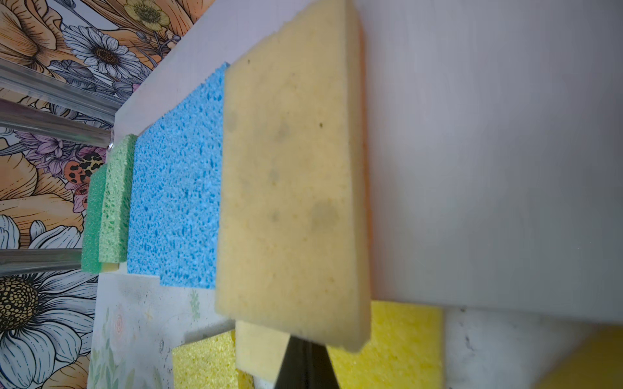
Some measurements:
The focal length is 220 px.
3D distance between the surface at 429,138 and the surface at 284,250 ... 6.3 cm
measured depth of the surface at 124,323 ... 39.6 cm
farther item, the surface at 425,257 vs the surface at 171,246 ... the surface at 171,246
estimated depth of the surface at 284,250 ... 8.3 cm
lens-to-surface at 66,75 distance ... 50.1 cm
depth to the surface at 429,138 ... 7.4 cm
